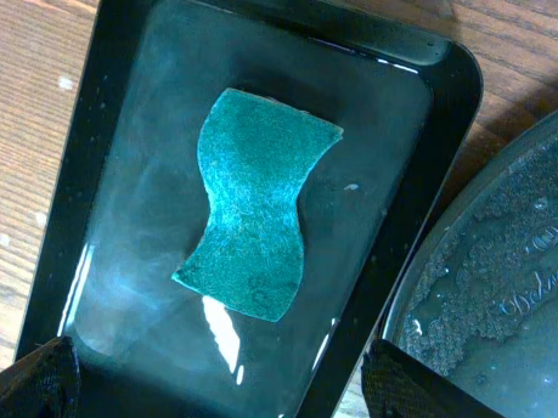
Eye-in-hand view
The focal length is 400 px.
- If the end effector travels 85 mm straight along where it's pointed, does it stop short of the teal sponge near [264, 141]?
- Yes
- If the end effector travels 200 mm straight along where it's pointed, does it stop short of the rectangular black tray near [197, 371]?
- No
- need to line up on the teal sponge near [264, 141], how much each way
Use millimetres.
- 23 mm right and 19 mm up
